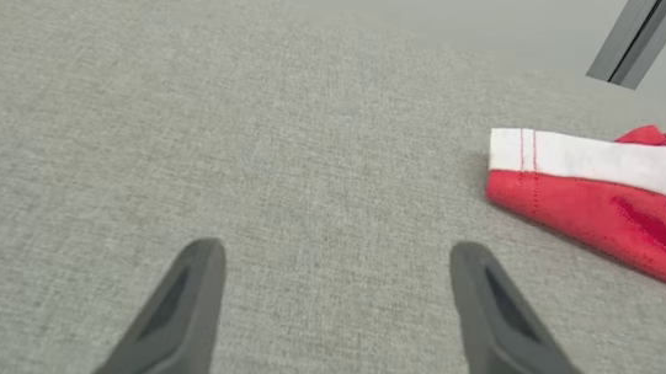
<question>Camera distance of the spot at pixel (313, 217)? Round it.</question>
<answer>around 20 cm</answer>
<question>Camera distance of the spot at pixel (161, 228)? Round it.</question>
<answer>around 18 cm</answer>
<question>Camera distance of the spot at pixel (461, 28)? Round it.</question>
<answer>around 68 cm</answer>
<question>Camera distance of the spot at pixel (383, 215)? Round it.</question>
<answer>around 21 cm</answer>
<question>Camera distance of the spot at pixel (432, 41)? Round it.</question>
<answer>around 35 cm</answer>
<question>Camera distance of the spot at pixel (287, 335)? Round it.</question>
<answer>around 16 cm</answer>
